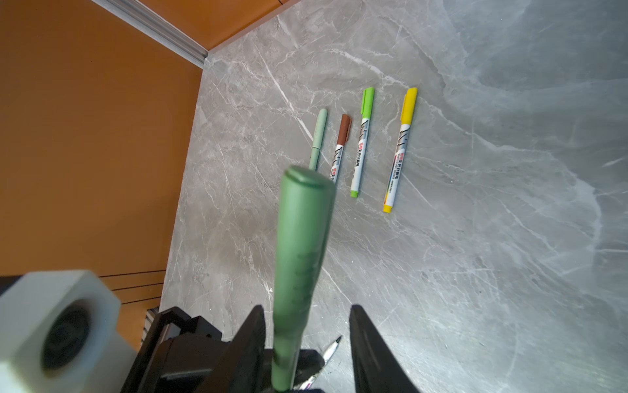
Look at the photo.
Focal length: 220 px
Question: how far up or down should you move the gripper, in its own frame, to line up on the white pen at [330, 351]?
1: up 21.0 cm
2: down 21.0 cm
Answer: 2

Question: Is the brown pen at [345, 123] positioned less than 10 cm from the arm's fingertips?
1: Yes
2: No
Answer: 2

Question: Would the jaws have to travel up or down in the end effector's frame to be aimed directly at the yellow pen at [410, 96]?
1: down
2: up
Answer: 2

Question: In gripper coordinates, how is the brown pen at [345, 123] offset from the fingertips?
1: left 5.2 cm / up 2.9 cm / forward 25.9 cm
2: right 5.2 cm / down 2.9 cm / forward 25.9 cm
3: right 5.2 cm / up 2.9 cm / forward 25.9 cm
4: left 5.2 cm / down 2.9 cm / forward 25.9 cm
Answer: 3

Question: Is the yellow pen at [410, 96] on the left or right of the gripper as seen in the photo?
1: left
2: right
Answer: 2

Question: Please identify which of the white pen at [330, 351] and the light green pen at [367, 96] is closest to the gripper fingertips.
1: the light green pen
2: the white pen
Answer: 2

